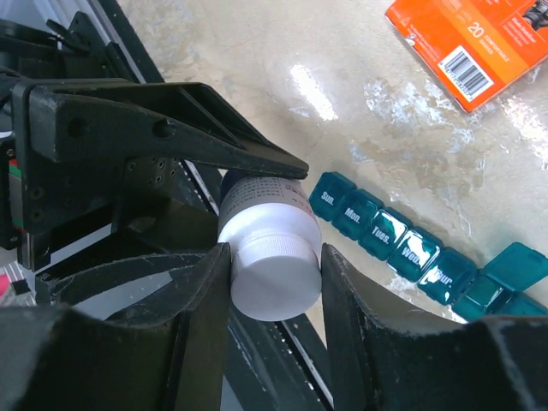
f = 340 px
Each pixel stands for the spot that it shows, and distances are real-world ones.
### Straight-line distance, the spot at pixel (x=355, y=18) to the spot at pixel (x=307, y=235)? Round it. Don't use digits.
twenty-three centimetres

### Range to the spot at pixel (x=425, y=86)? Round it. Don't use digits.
twenty-six centimetres

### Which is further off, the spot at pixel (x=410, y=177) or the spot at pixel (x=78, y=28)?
the spot at pixel (x=78, y=28)

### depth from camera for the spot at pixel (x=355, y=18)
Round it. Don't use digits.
twenty-eight centimetres

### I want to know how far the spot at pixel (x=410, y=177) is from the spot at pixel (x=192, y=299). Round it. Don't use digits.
twenty-four centimetres

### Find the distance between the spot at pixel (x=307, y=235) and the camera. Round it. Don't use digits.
fifteen centimetres

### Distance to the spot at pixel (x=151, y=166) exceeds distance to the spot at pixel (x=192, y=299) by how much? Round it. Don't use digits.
ten centimetres

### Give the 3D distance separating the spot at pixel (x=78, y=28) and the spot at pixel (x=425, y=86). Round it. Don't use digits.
forty-six centimetres

